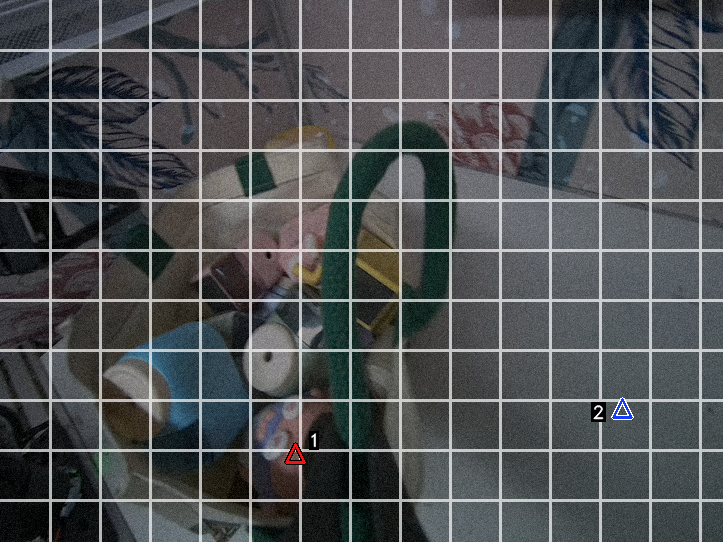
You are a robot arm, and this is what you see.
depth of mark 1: 0.195 meters
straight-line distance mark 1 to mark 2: 0.346 meters
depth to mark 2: 0.329 meters
